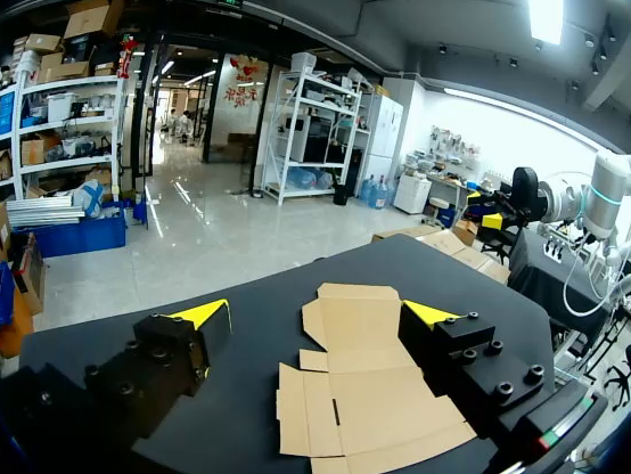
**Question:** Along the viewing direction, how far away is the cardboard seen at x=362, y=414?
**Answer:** It's roughly 0.25 m from the lens.

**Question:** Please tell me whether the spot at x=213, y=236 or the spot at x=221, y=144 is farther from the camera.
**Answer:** The spot at x=221, y=144 is the farther one.

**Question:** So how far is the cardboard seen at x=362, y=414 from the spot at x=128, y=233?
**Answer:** Just about 2.35 m.

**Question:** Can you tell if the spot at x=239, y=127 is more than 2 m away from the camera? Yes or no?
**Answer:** Yes

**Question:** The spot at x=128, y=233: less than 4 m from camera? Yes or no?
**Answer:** Yes

